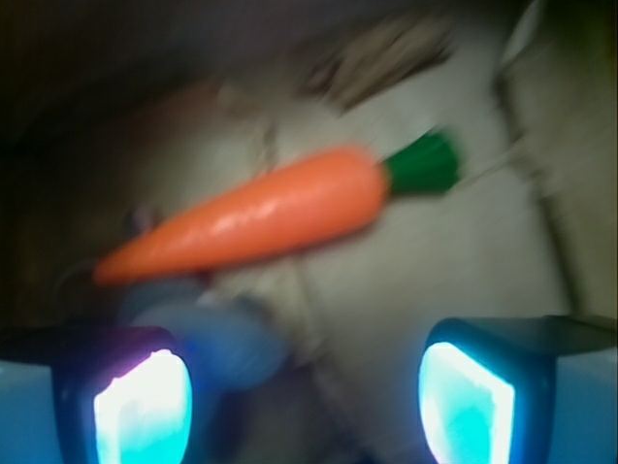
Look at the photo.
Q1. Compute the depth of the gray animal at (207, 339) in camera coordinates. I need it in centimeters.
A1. 7.2

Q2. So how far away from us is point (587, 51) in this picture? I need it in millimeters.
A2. 126

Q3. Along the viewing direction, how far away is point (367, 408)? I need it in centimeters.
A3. 12.1

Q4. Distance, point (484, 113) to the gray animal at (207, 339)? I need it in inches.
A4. 5.2

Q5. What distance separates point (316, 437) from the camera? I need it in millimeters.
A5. 119

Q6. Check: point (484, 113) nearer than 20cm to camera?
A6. yep

